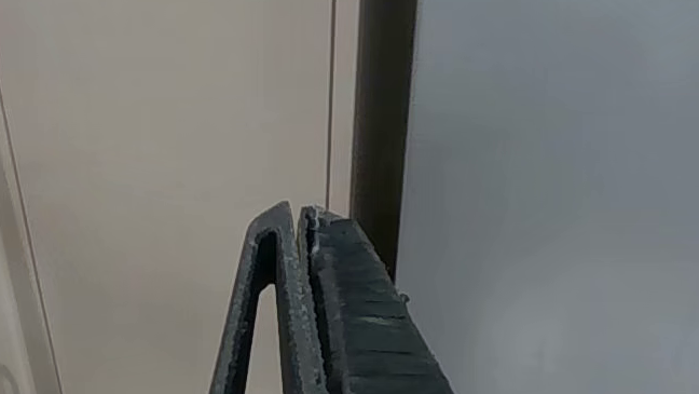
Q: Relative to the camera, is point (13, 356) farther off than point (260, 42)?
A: yes
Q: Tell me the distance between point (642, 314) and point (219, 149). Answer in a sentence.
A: They're about 340 mm apart.
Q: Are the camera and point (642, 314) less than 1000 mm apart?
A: yes
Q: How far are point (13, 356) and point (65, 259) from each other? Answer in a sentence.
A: I'd say 178 mm.
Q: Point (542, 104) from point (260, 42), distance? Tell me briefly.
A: About 222 mm apart.
